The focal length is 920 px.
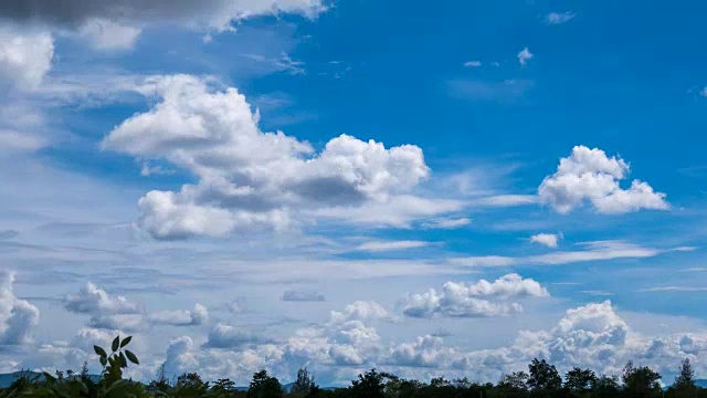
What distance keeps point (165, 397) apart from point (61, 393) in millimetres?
930

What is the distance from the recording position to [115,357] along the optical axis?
7.04 meters

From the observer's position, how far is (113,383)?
6.94 metres

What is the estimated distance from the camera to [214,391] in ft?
25.2

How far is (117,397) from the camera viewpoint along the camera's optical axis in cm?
679

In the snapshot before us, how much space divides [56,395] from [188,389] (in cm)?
109

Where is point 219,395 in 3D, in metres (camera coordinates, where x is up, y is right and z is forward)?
(-1.66, -1.14, 7.75)

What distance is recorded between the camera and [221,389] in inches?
313

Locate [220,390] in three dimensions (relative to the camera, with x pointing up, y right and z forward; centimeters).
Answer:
(-164, -114, 782)

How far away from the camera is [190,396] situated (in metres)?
7.39

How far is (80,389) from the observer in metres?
6.81

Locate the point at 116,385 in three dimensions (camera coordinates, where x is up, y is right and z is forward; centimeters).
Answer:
(-139, -177, 686)

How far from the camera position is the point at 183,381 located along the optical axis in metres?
7.89

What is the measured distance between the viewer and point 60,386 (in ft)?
22.5
